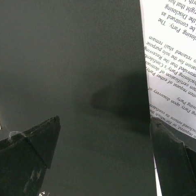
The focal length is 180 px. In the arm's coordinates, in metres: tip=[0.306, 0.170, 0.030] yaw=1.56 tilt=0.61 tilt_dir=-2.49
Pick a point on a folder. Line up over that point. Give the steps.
Folder: at (74, 61)
Spot straight below the gripper: (110, 112)
Offset right in the picture ≈ -0.033 m
Offset up in the picture ≈ 0.045 m
Picture right, in the arm's axes = (cos(yaw), sin(yaw)) = (cos(1.56), sin(1.56)) = (0.011, 1.000)
Picture up, in the arm's axes = (-sin(yaw), cos(yaw)) = (-1.000, 0.011)
Move = offset right × picture right + offset up × picture up = -0.033 × (0.011, 1.000) + 0.045 × (-1.000, 0.011) = (-0.045, -0.033) m
New position = tip + move = (0.306, 0.170) + (-0.045, -0.033) = (0.261, 0.137) m
Length of the move = √((-0.045)² + (-0.033)²) = 0.056 m
Lined up to begin with (within 0.02 m)? 0.056 ≥ 0.02, so no
